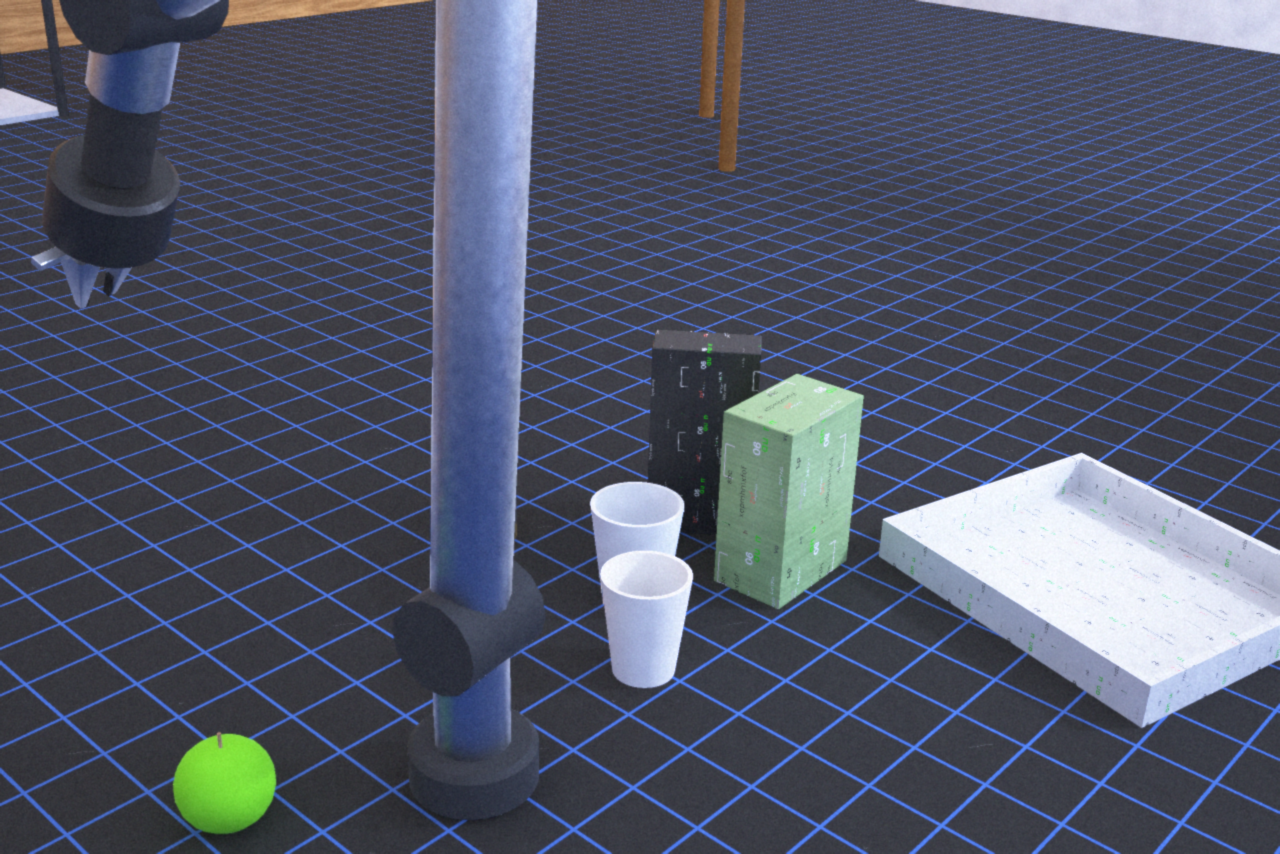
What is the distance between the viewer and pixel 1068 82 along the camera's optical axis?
3043mm

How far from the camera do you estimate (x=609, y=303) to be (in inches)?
68.36

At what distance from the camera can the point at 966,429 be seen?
143.5cm

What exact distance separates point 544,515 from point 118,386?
0.528 metres

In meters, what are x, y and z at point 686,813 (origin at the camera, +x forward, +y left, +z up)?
(0.901, -0.030, -0.248)

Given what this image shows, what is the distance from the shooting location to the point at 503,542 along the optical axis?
0.827m

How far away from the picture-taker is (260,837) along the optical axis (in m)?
0.870

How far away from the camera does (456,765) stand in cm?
88.3

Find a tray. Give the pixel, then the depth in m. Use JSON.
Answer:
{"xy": [1101, 582], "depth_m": 1.165}

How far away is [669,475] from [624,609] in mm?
236

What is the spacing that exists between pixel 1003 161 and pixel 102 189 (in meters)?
1.837

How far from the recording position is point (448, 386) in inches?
30.44

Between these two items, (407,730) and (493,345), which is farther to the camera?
(407,730)

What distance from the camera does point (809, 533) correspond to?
1122 millimetres

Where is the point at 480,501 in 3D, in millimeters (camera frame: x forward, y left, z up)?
(803, 91, -43)

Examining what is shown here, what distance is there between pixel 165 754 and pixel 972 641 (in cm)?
59.6

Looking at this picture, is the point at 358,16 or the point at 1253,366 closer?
the point at 1253,366

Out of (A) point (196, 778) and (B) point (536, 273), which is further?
(B) point (536, 273)
